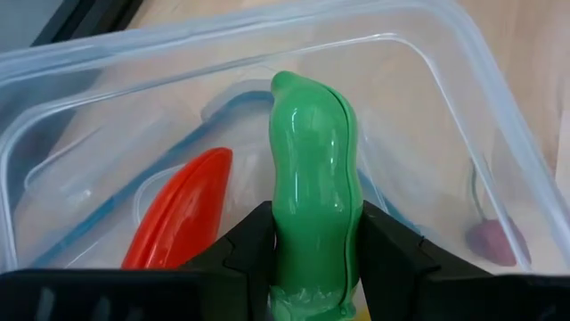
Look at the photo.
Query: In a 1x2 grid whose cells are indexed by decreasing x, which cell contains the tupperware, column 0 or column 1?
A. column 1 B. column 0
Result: B
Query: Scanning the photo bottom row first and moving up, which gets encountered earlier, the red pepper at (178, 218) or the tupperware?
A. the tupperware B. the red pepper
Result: B
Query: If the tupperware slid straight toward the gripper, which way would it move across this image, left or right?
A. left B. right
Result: A
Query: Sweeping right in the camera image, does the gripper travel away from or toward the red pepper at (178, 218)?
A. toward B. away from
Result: B
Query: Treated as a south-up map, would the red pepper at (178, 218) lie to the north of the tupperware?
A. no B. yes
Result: B
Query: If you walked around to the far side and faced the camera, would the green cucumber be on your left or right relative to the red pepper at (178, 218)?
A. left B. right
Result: A
